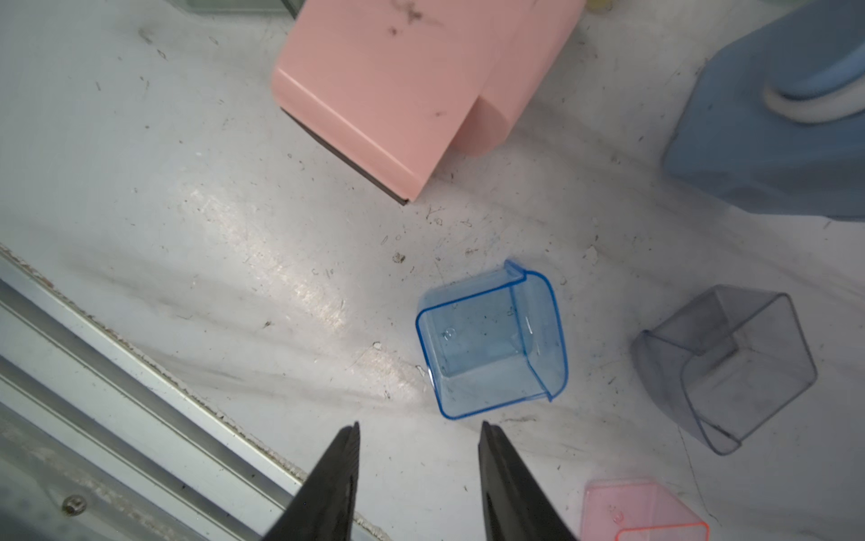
Work out how much the end effector should move sideways and vertically to point at the pink sharpener located at (398, 89).
left: 0.7 centimetres, up: 9.2 centimetres
What about the blue tray located at (491, 341), within 16 centimetres of the jaw tips? True or false?
true
My fingers vs the blue pencil sharpener located at (767, 140): how far apart, left to right?
right: 11.7 centimetres
Does the smoky grey tray located at (730, 370) lie left or right of the jaws?
right
